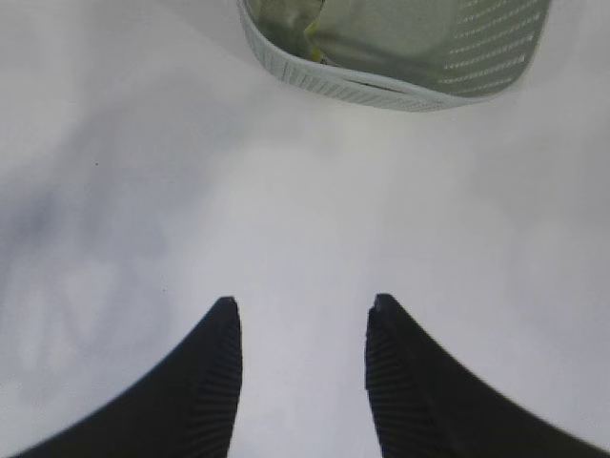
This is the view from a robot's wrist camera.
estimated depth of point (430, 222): 31.7 centimetres
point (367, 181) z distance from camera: 31.1 centimetres
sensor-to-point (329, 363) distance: 30.6 centimetres
